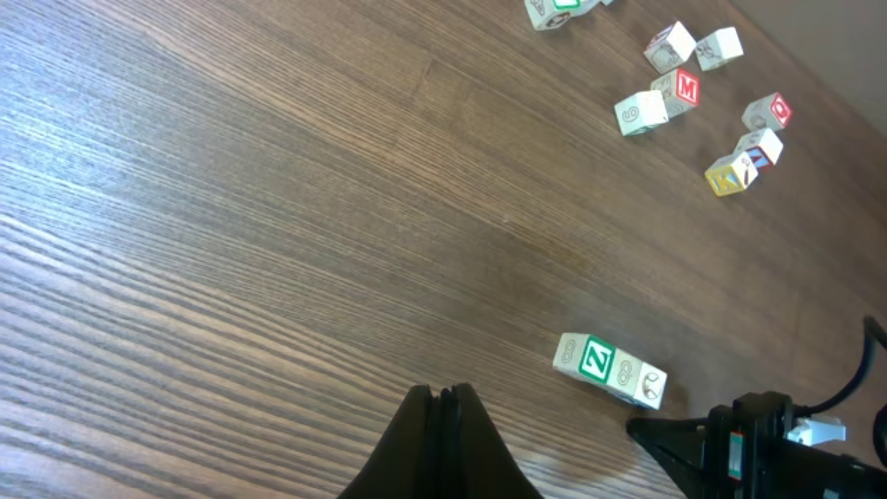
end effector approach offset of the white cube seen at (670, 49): 39.0 centimetres
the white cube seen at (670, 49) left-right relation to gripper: right
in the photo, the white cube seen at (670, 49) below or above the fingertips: above
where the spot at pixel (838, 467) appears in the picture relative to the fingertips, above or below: below
